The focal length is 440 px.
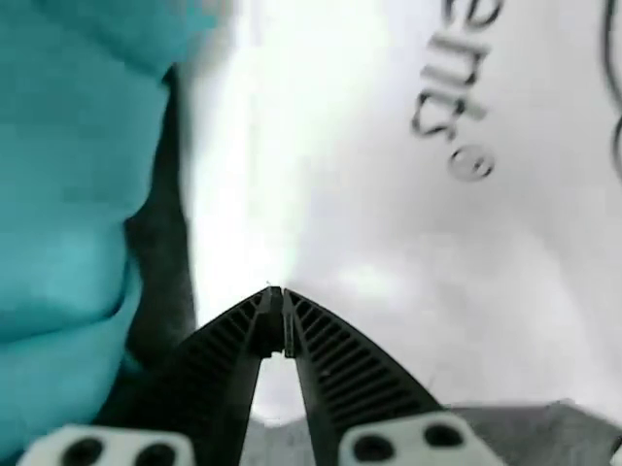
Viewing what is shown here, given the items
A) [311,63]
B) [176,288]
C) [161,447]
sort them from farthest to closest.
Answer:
[176,288]
[311,63]
[161,447]

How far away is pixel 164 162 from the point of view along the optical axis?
13.8 cm

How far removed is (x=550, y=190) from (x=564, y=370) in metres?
0.07

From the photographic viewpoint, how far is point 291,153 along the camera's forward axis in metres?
0.14

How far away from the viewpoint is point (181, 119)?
132mm

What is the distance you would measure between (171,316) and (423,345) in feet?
0.30

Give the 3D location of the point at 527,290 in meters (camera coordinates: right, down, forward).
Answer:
(0.080, 0.021, 0.155)

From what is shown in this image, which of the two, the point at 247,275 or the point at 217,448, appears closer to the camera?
the point at 217,448

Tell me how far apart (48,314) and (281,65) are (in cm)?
9.1

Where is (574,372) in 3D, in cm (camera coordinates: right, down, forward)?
(10.6, 5.4, 16.9)

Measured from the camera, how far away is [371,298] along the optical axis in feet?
0.49

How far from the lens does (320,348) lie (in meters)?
0.10

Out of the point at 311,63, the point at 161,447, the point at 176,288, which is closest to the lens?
the point at 161,447

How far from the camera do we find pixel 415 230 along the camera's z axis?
0.469 ft

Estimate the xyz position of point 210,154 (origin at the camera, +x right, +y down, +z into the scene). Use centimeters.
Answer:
(-2.7, -2.3, 13.7)

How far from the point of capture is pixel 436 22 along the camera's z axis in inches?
4.72

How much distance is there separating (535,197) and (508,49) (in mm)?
47

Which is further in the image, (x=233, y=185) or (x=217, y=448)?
(x=233, y=185)

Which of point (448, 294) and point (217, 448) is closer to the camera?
point (217, 448)

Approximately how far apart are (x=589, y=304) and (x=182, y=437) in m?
0.15

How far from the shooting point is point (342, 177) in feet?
0.46

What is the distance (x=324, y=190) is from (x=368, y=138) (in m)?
0.02

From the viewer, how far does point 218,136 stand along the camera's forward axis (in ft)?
0.44
